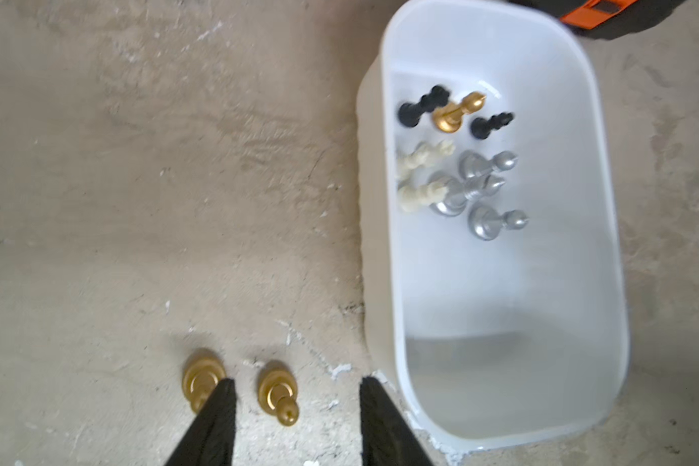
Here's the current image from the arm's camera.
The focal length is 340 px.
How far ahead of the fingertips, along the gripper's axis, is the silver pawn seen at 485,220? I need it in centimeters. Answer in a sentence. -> For the fingertips to be even with the silver pawn seen at 485,220, the arm must advance 16.6 centimeters.
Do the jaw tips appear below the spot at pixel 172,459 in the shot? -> No.
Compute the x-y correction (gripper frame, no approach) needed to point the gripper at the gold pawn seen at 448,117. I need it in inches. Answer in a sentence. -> In the gripper's own frame, pointing the fingers straight at the gold pawn seen at 448,117 calls for a shift of 4.4 inches to the right and 1.1 inches up.
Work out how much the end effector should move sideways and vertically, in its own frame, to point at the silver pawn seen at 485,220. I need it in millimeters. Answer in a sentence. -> To line the gripper up with the silver pawn seen at 485,220 in its own frame, it should move 141 millimeters to the right and 40 millimeters down.
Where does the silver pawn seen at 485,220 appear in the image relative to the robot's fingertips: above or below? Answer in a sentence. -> In the image, the silver pawn seen at 485,220 is above the robot's fingertips.
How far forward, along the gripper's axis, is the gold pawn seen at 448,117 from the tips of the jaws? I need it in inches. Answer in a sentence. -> The along-axis distance from the fingertips to the gold pawn seen at 448,117 works out to 7.8 inches.
